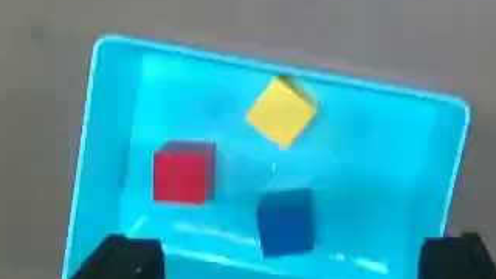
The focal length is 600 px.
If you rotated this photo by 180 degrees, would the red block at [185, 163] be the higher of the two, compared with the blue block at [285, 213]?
no
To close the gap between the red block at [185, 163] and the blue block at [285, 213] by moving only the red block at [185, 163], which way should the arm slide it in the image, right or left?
right
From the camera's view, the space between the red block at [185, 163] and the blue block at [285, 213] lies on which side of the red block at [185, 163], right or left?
right
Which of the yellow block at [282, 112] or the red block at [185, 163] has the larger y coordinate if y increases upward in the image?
the yellow block
